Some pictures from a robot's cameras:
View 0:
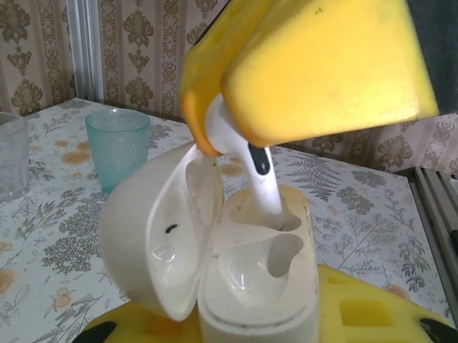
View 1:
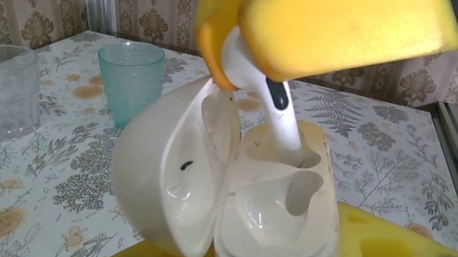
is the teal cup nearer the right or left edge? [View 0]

left

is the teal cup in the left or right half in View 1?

left

